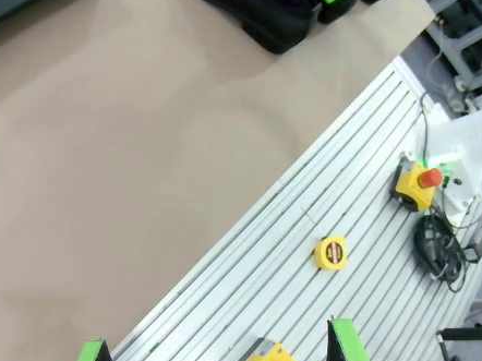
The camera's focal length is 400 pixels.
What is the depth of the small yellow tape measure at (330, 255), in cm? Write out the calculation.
Physical size: about 5.7 cm
Opposite edges: (330, 237), (330, 269)
Apparent size = 269 - 237 = 32 px
Distance = focal length * physical size / apparent size = 400 * 5.7 / 32 = 71.2 cm
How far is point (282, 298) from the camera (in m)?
0.65
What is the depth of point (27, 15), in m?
0.41
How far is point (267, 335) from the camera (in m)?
0.63
